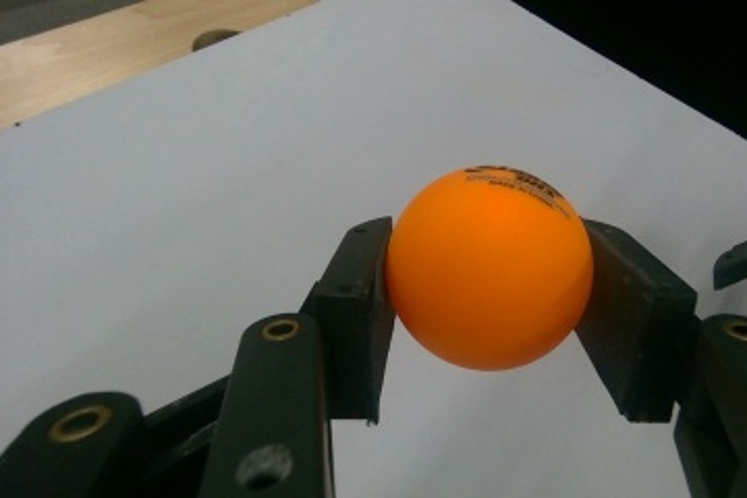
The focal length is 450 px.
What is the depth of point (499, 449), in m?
0.22
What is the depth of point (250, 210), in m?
0.26
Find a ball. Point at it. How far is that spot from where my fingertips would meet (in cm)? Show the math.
Where the fingertips would meet: at (475, 257), depth ≈ 11.2 cm
Ball: at (490, 268), depth ≈ 8.1 cm
Ahead = object depth - fingertip depth = 8.1 - 11.2 = -3.1 cm
Right of the fingertips ≈ 0.0 cm
Down from the fingertips ≈ 0.2 cm
Distance = √(ahead² + right² + down²) = √((-3.1)² + 0.0² + 0.2²) = 3.1 cm
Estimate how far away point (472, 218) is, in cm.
8.4
